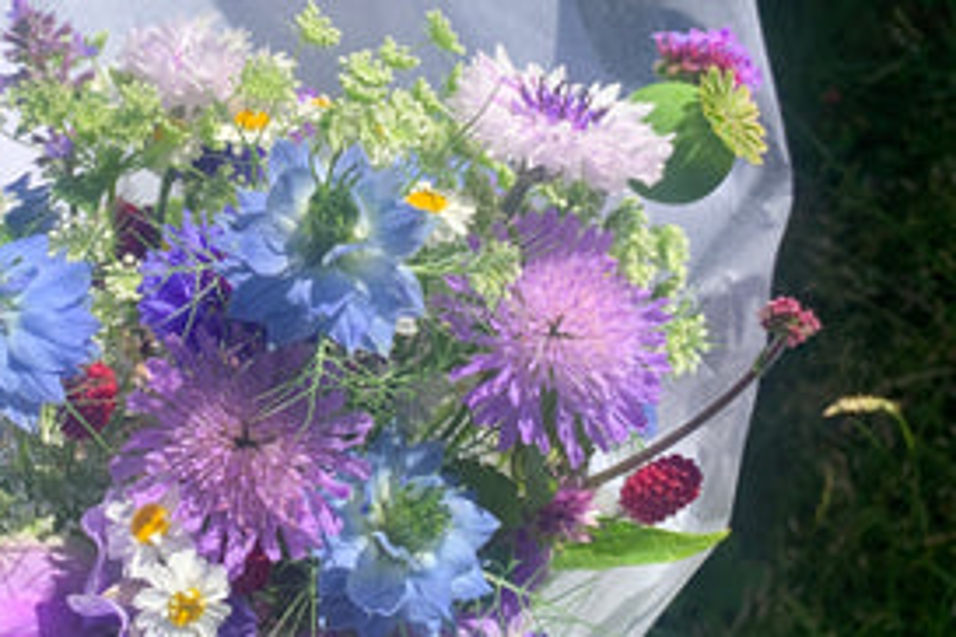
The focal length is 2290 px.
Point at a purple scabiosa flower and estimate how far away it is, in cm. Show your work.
Position in the image: (565, 348)
Edges: (572, 218), (572, 463)
Size in the image = 463 - 218 = 245 px
True size: about 5.3 cm
Depth = focal length * true size / size in the image = 2290 * 5.3 / 245 = 49.5 cm
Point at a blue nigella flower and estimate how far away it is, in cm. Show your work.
Position in the image: (323, 250)
Edges: (225, 232), (414, 278)
Size in the image = sqrt((414 - 225)^2 + (278 - 232)^2) = 195 px
True size: about 4.0 cm
Depth = focal length * true size / size in the image = 2290 * 4.0 / 195 = 47.0 cm
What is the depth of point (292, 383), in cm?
49.4
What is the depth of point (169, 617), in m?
0.490
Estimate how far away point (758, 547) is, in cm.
84.9
